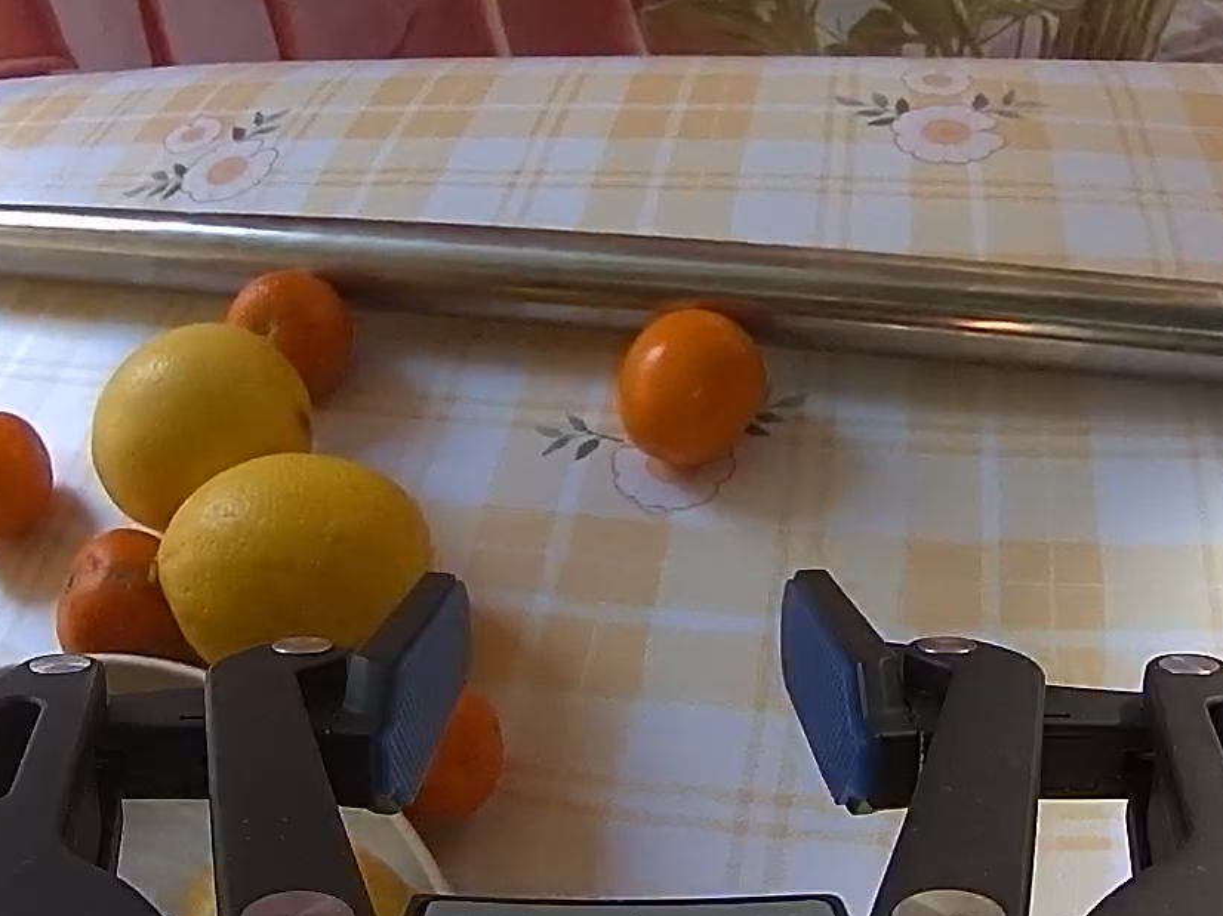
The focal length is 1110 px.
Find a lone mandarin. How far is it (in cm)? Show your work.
Pixel: (689, 386)
Edges: (641, 452), (738, 323)
Apparent span = √((738 - 641)² + (452 - 323)²) = 161 px
Actual span ≈ 4.0 cm
Distance = focal length × actual span / apparent span = 1110 × 4.0 / 161 = 27.6 cm
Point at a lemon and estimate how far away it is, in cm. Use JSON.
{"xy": [293, 557], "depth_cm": 22.0}
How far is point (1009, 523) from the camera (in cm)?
25.6
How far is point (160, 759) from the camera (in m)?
0.086
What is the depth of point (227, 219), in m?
0.336
